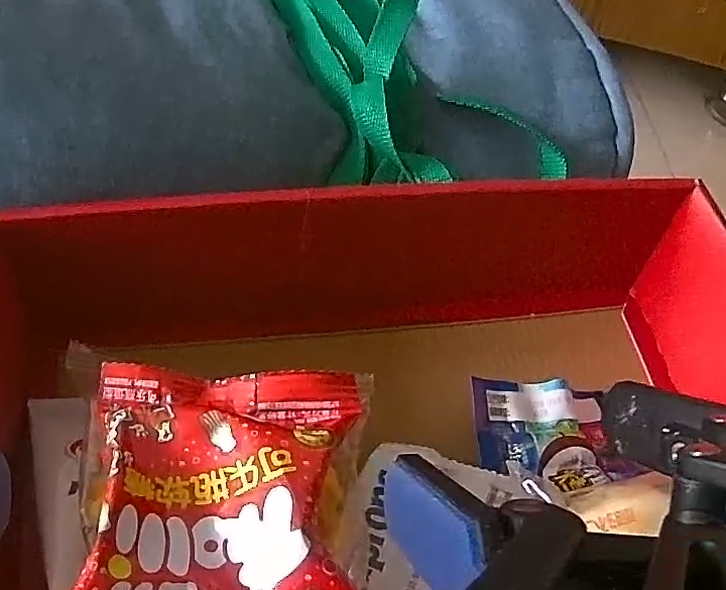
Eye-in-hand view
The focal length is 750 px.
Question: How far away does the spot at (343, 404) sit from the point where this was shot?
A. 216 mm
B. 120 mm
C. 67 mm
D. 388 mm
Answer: A

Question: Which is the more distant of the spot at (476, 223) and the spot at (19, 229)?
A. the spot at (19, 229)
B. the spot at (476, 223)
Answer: B

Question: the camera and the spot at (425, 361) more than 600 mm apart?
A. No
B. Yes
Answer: A

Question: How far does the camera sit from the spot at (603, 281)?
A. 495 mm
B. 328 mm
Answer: B

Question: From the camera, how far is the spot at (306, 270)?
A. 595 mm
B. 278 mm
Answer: B

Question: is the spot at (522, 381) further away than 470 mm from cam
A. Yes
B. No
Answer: B

